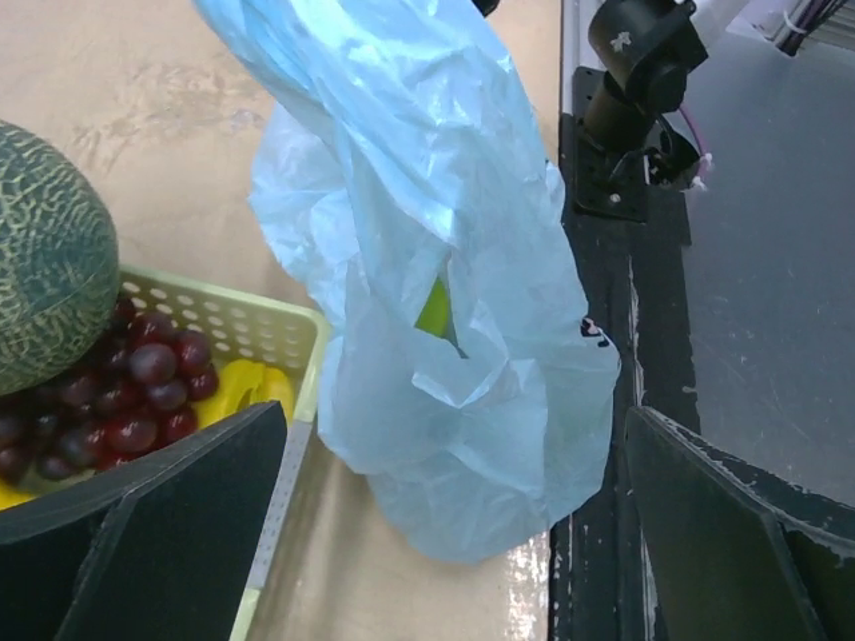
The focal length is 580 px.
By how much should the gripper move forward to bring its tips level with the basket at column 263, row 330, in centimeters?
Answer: 14.1 centimeters
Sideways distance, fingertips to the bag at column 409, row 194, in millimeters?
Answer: left: 17 millimeters
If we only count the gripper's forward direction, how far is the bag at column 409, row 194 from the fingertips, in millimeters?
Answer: 86 millimeters
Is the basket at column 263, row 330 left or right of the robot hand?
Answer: left
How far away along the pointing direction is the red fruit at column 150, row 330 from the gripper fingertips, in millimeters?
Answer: 111 millimeters
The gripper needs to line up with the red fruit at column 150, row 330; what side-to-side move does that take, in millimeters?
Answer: left: 161 millimeters
